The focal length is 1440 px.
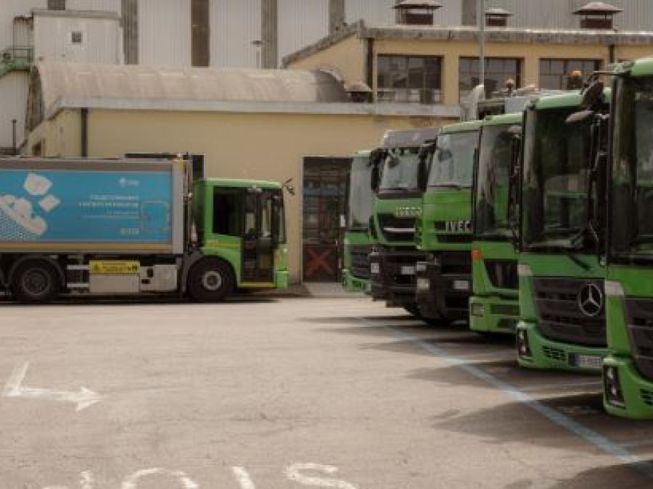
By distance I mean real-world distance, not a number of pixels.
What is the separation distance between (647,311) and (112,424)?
4903 millimetres

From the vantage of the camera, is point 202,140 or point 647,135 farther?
point 202,140

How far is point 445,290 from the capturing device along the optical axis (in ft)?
67.5

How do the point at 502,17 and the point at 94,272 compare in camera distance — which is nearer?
the point at 94,272

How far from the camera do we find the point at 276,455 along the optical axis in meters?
10.6

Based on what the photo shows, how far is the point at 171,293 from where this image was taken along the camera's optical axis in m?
35.2

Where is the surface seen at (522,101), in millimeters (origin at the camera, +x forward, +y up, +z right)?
(21219, 2116, 2880)

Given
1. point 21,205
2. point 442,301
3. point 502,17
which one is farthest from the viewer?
point 502,17

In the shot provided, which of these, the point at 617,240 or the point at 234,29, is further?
the point at 234,29

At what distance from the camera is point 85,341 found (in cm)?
2068

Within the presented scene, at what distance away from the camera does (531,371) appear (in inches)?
646

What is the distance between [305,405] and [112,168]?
2043cm

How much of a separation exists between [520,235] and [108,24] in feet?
149

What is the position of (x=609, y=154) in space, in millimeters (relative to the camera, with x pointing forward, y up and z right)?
(9972, 624, 1959)

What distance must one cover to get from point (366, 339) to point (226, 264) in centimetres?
1329

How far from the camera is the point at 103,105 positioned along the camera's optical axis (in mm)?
39530

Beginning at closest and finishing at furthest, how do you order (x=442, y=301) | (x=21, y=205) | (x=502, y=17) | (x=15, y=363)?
1. (x=15, y=363)
2. (x=442, y=301)
3. (x=21, y=205)
4. (x=502, y=17)

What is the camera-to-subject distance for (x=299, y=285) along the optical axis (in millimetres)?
40342

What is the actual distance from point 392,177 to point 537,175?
10.5 metres

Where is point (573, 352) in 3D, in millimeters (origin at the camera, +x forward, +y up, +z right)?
(12616, -948, 2165)

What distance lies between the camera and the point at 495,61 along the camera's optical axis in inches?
1832

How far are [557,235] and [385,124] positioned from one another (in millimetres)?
28255

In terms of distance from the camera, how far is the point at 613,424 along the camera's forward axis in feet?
40.4
